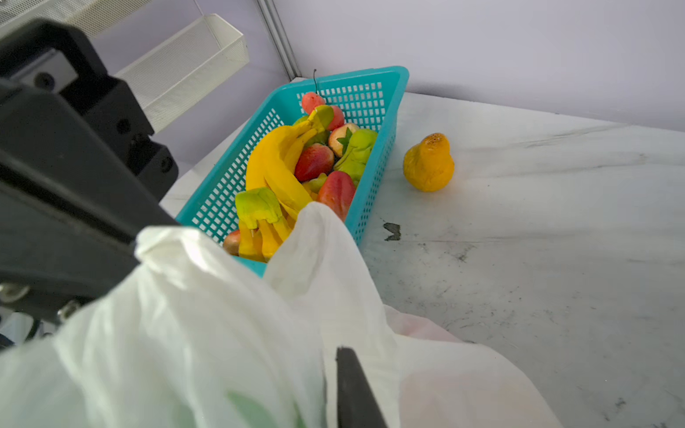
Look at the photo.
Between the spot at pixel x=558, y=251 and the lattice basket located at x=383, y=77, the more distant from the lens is the lattice basket located at x=383, y=77.
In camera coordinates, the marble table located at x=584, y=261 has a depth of 31.9 centimetres.
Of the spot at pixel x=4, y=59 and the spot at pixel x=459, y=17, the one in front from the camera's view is the spot at pixel x=4, y=59.
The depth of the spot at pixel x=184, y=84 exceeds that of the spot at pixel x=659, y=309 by 23.3 centimetres.
